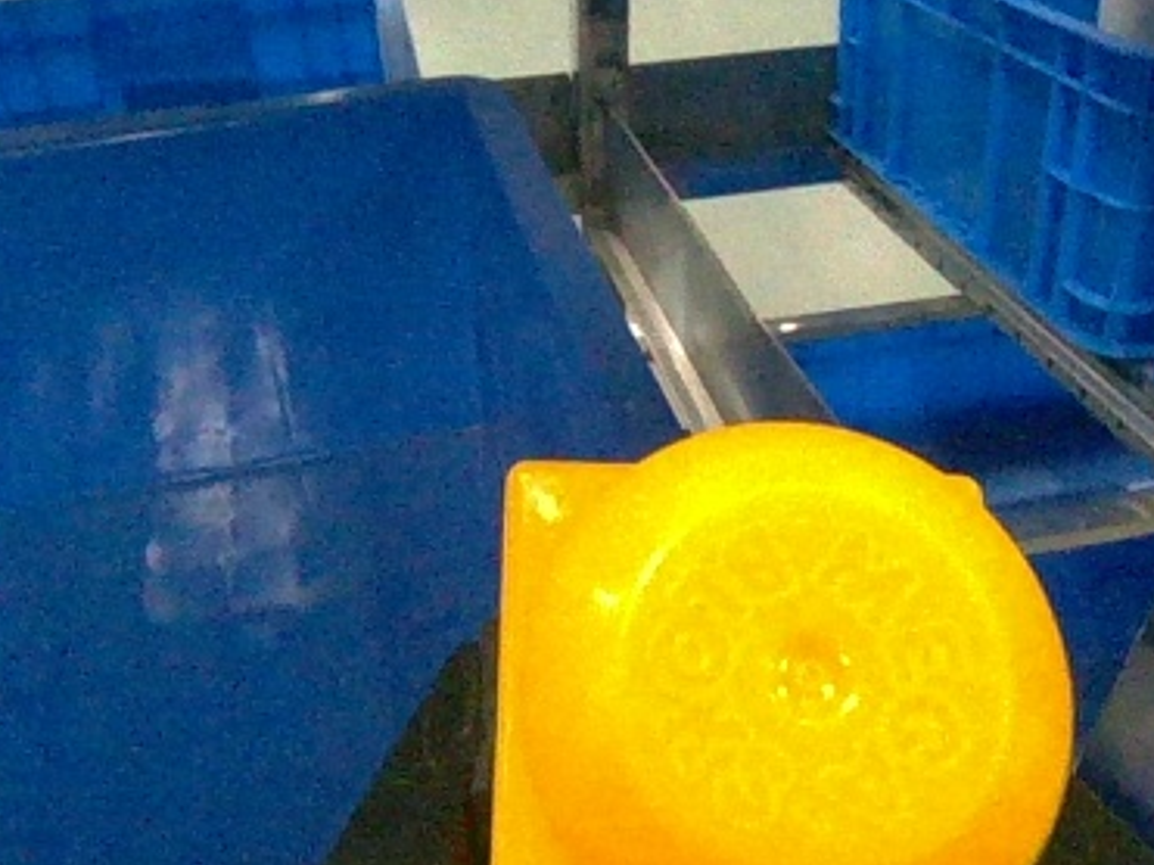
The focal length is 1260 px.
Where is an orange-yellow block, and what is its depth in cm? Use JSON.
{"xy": [776, 726], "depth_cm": 6.4}
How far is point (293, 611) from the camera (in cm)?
50.2
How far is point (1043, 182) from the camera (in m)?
0.67
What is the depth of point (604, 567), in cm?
6.8
